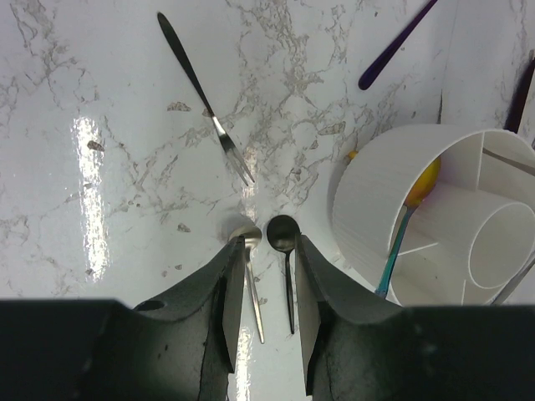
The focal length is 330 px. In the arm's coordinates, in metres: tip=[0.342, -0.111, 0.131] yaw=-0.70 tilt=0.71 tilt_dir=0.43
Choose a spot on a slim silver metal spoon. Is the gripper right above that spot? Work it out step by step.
Slim silver metal spoon: at (253, 292)
Spot straight below the gripper: (217, 190)
Gap right in the picture ≈ 0.028 m
Gap up in the picture ≈ -0.097 m
Picture right, in the arm's axes = (cos(yaw), sin(yaw)) = (cos(-0.70), sin(-0.70)) = (0.765, -0.644)
Picture up, in the arm's axes = (-sin(yaw), cos(yaw)) = (0.644, 0.765)
Move = gap right × picture right + gap up × picture up = 0.028 × (0.765, -0.644) + (-0.097) × (0.644, 0.765) = (-0.041, -0.092) m
Goal = tip + move = (0.342, -0.111) + (-0.041, -0.092) = (0.301, -0.203) m
Length of the move = √((-0.041)² + (-0.092)²) = 0.101 m
Lined up (within 0.02 m)? 0.101 ≥ 0.02, so no
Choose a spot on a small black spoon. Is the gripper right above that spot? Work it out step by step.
Small black spoon: at (284, 238)
Spot straight below the gripper: (217, 190)
Gap right in the picture ≈ 0.054 m
Gap up in the picture ≈ -0.045 m
Picture right, in the arm's axes = (cos(yaw), sin(yaw)) = (cos(-0.70), sin(-0.70)) = (0.765, -0.644)
Picture up, in the arm's axes = (-sin(yaw), cos(yaw)) = (0.644, 0.765)
Move = gap right × picture right + gap up × picture up = 0.054 × (0.765, -0.644) + (-0.045) × (0.644, 0.765) = (0.012, -0.069) m
Goal = tip + move = (0.342, -0.111) + (0.012, -0.069) = (0.354, -0.180) m
Length of the move = √(0.012² + (-0.069)²) = 0.070 m
Lined up (within 0.02 m)? 0.070 ≥ 0.02, so no
